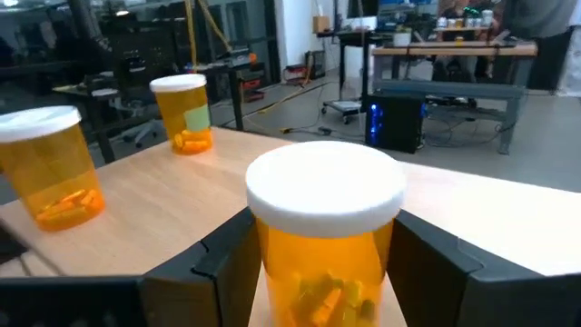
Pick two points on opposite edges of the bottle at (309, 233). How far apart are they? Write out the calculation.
Physical size ≈ 3.5 cm
Endpoints: (259, 233), (391, 233)
Size in the image = 391 − 259 = 132 px
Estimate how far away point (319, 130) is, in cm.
319.3
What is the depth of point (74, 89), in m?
2.112
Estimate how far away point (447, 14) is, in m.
2.926
